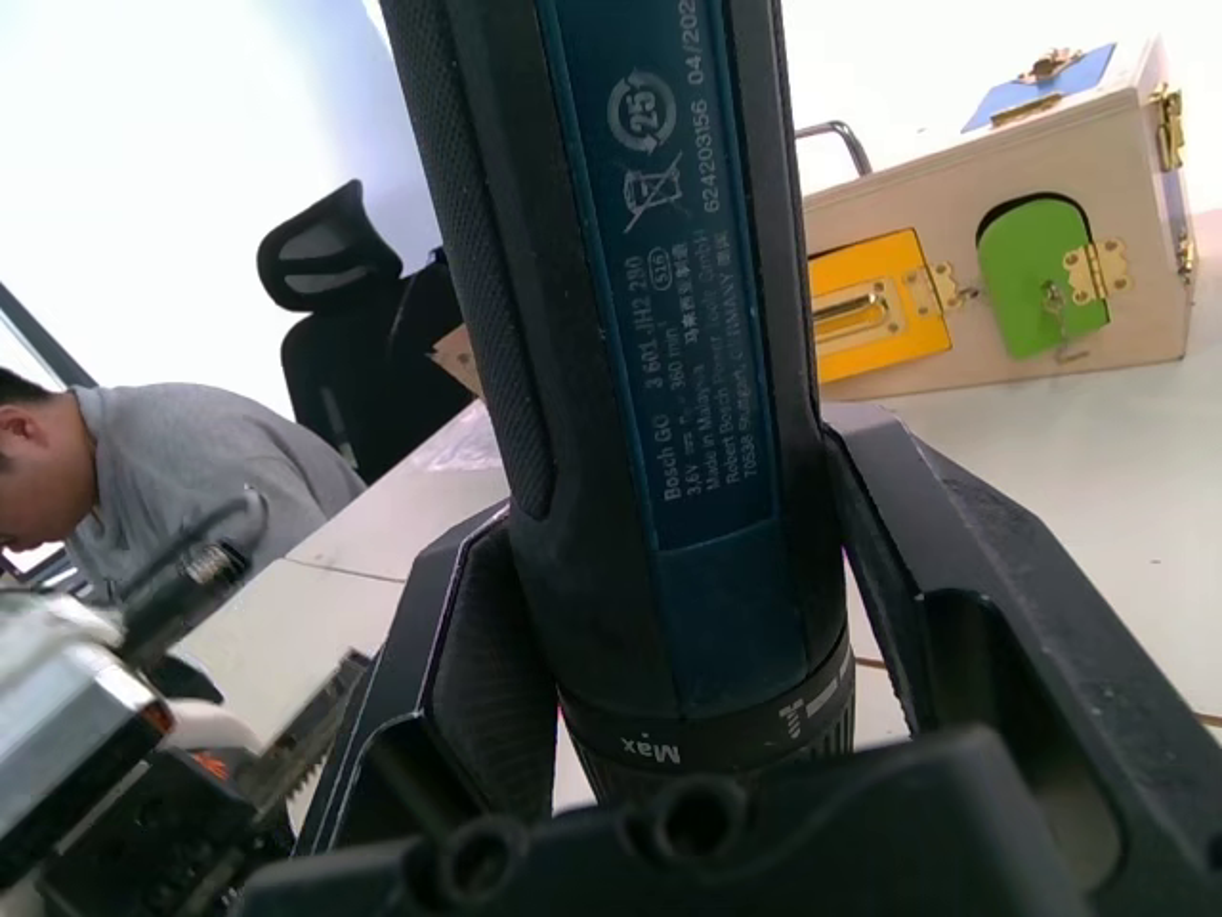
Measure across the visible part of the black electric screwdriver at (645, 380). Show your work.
Actual span: about 3.1 cm
Edges: (487, 400), (813, 359)
Span in the image = sqrt((813 - 487)^2 + (400 - 359)^2) = 329 px
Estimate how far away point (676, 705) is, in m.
0.076
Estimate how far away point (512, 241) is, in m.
0.060
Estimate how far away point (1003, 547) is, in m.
0.061
